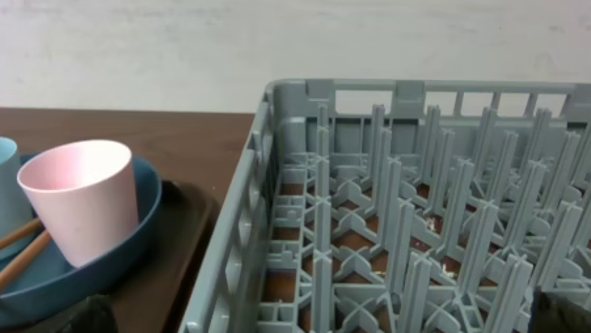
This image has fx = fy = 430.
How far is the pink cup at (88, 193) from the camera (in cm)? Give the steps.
Real size ≈ 6.9 cm
Endpoints: (43, 221), (132, 167)
Size in the image = √((132 − 43)² + (221 − 167)²) = 104 px
Depth = focal length × real size / size in the image = 430 × 6.9 / 104 = 28.5 cm
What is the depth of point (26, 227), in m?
0.33
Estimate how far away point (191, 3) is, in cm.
54.2
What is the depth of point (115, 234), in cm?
31.4
